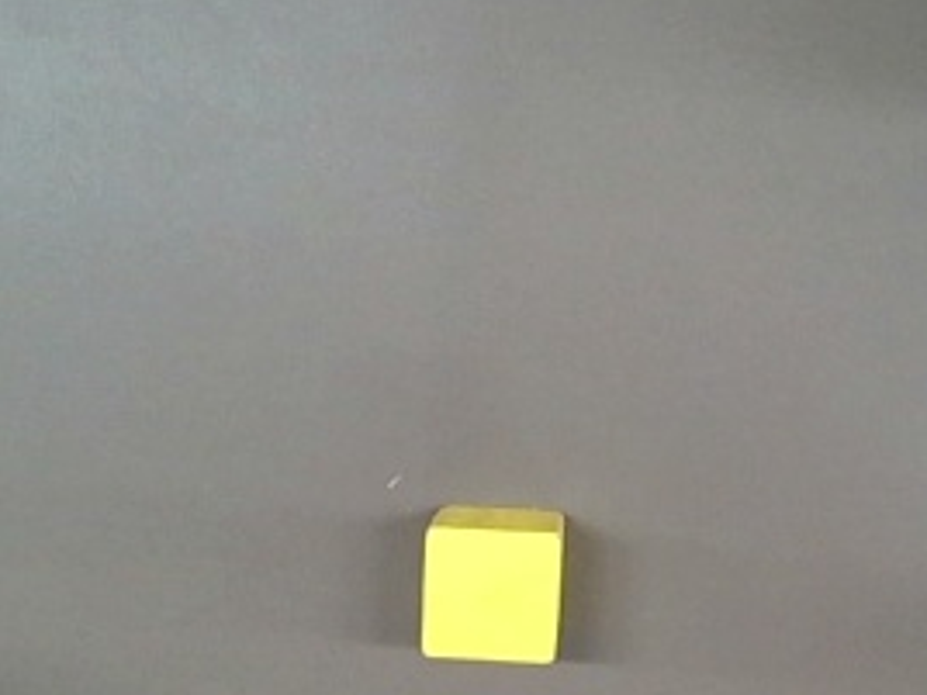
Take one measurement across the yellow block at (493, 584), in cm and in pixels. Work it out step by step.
Physical span ≈ 4.9 cm
Edges: (423, 581), (558, 587)
Span in pixels = √((558 - 423)² + (587 - 581)²) = 135 px
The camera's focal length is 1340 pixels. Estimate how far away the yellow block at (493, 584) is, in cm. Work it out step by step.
Depth = focal length · physical span / span in pixels = 1340 · 4.9 / 135 = 48.6 cm
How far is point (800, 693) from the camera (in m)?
0.543
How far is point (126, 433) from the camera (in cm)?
53.2
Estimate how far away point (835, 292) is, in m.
0.511
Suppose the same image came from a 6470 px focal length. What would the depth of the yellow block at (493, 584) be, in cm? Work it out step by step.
Depth = focal length · physical span / span in pixels = 6470 · 4.9 / 135 = 234.8 cm
